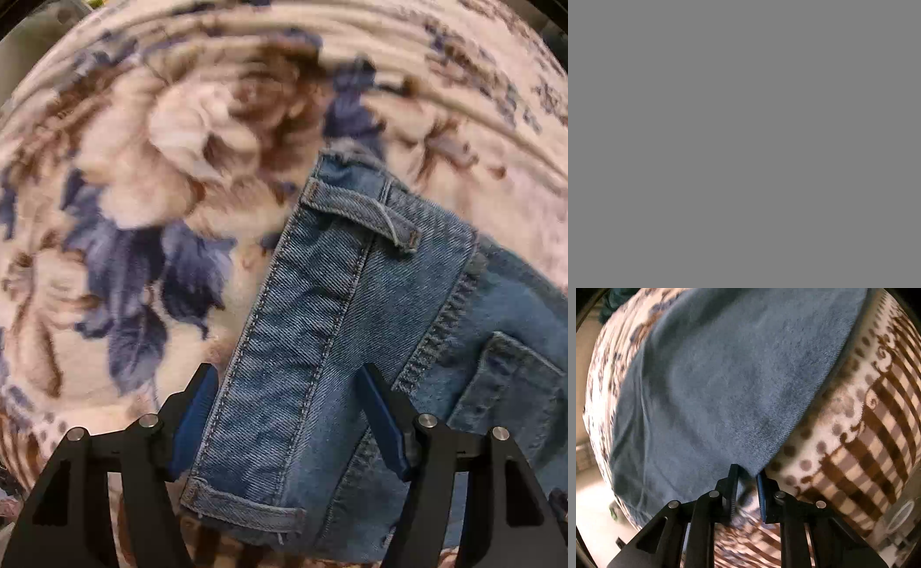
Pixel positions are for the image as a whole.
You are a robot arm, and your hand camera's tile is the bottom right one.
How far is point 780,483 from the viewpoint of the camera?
101mm

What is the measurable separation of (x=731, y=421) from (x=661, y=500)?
213 millimetres

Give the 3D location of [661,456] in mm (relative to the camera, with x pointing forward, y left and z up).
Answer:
(161, 128, -40)

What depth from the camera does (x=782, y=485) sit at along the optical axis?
10.1cm

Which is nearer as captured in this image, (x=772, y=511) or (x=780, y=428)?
(x=772, y=511)

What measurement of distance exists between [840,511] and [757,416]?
4.28 inches

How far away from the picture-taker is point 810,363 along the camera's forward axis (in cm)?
7.3

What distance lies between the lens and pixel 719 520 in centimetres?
6.0

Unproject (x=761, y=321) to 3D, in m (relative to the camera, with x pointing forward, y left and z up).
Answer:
(0.082, -0.010, 0.087)

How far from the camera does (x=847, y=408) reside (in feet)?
0.243

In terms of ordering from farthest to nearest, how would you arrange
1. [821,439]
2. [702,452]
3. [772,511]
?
[702,452] > [821,439] > [772,511]

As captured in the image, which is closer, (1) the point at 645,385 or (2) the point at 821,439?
(2) the point at 821,439

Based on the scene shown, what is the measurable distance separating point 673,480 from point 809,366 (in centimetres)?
20.3

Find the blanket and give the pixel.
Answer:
[878, 426]

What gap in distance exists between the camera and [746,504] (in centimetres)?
12.1

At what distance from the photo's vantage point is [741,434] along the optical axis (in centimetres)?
10.3

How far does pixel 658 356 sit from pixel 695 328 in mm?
75

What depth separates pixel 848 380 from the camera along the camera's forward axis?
7.1 centimetres

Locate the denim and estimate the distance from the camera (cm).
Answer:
[752,467], 10.2 cm
